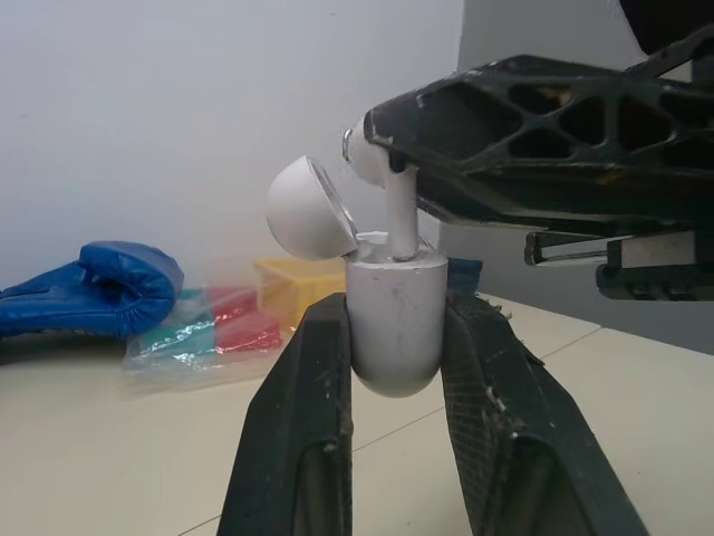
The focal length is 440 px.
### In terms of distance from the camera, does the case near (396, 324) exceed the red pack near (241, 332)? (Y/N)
N.

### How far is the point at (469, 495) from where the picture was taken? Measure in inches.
About 2.8 in.

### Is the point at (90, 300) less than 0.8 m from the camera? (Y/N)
Y.

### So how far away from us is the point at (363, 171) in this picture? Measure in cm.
It's 8.7 cm away.

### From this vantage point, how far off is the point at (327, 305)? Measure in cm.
Around 8.8 cm.

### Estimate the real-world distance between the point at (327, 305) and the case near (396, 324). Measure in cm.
Estimated: 1.5 cm.

